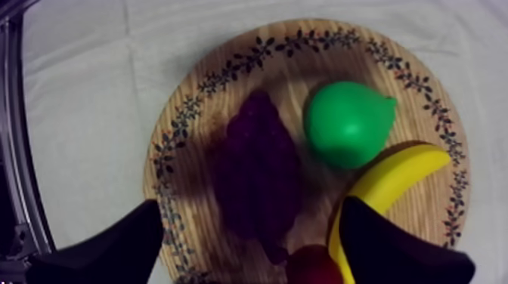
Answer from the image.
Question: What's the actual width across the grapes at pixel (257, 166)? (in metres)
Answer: Something like 0.063m.

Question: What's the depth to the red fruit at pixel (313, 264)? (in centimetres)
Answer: Around 21.3cm.

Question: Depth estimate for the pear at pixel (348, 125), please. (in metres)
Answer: Close to 0.193m.

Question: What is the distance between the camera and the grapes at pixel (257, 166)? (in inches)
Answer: Close to 7.9in.

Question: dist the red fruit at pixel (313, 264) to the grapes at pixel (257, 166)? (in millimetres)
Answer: Roughly 91mm in a straight line.

